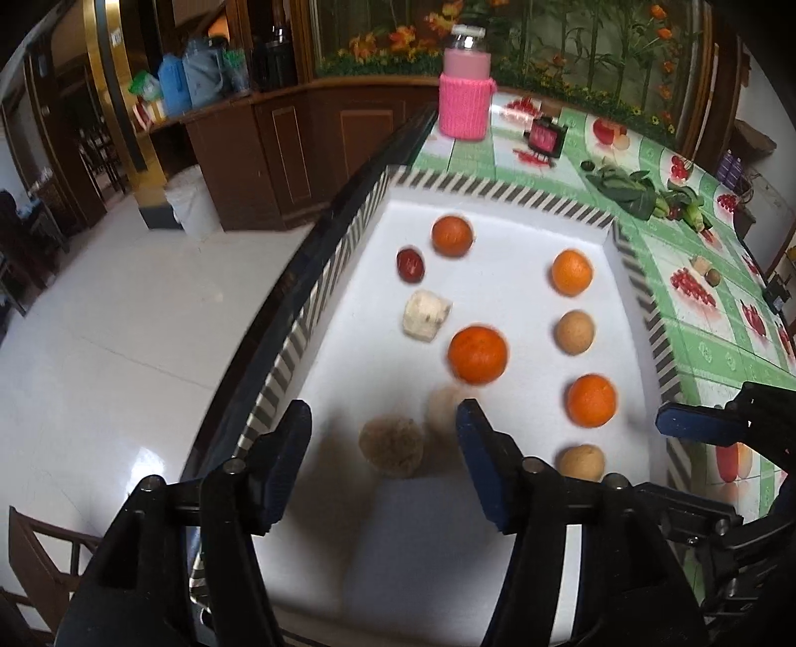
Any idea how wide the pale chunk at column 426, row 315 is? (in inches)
0.9 inches, roughly.
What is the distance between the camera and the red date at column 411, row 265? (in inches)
8.0 inches, roughly.
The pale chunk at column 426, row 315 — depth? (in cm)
Estimated at 16.5 centimeters.
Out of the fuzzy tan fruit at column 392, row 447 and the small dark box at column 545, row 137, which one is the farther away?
Probably the small dark box.
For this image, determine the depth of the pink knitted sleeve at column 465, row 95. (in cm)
It's about 32.8 centimeters away.
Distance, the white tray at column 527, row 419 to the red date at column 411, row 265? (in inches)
Approximately 4.8 inches.
